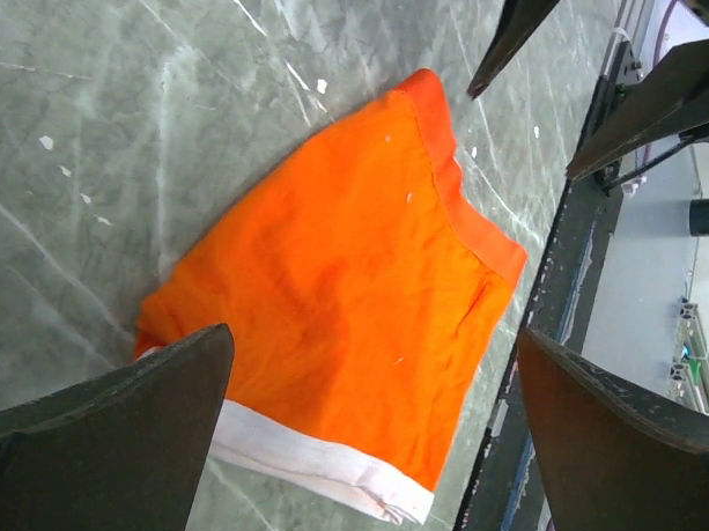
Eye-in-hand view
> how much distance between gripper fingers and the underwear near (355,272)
100 mm
